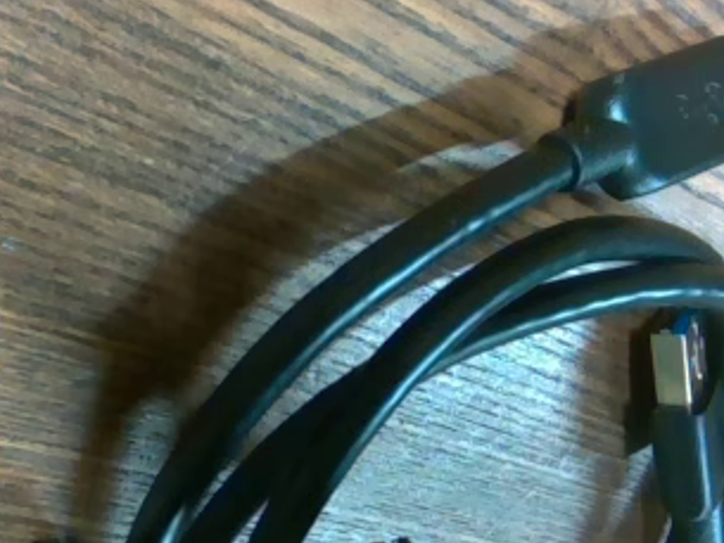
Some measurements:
Q: Check whether the distance from the camera to the spot at column 521, row 328 is below 41 millimeters. Return JSON.
A: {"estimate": false}
Q: Depth of the spot at column 316, row 226 from the viewer? Give it in millimetres. Roughly is fine. Return JSON.
A: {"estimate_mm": 92}
Q: distance camera the spot at column 580, row 245
Give it in millimetres. Roughly is fine. Return JSON.
A: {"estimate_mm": 98}
